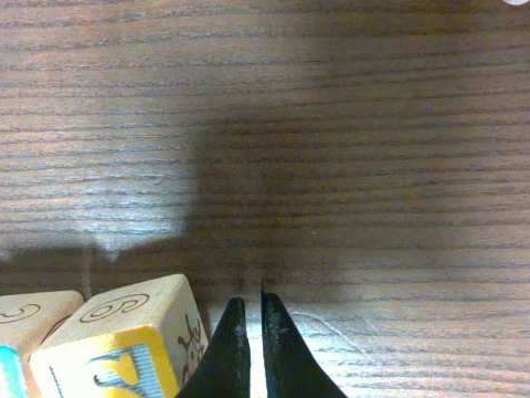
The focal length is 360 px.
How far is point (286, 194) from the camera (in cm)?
9.9
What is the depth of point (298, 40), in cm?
9.3
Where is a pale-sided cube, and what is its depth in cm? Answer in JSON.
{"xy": [123, 352], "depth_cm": 7.6}
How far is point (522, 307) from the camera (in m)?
0.10
